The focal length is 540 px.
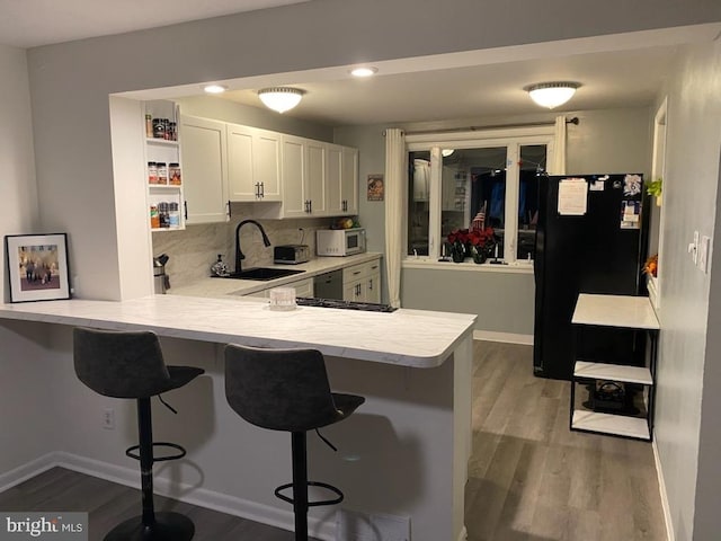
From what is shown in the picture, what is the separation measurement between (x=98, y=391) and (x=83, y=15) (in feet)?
5.35

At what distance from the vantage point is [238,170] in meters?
4.17

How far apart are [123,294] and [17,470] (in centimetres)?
113

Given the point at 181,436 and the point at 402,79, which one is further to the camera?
the point at 402,79

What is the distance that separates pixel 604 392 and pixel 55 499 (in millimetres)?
3479

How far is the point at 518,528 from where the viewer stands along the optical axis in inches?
99.2

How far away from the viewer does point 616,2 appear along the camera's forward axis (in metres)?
1.79

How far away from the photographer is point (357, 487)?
2.37 meters

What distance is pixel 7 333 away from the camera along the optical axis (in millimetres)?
2918

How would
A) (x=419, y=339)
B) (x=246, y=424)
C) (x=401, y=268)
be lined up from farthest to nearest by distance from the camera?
(x=401, y=268), (x=246, y=424), (x=419, y=339)

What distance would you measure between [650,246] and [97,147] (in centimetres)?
401

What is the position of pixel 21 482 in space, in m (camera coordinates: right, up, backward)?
(-1.84, -1.16, -2.95)

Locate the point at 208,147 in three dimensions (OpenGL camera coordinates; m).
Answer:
(-1.07, 0.87, -3.83)

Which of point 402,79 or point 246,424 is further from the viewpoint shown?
point 402,79

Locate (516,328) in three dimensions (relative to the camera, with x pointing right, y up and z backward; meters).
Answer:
(1.61, -0.60, -5.59)

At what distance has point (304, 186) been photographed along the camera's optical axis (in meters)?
5.06

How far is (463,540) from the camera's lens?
2.38 m

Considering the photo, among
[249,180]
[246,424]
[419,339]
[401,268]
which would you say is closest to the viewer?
[419,339]

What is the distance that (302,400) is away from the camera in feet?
5.83

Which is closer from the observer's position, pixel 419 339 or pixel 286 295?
pixel 419 339

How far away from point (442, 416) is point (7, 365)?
236 cm

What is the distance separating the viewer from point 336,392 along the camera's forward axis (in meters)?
2.33

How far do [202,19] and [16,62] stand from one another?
121 cm
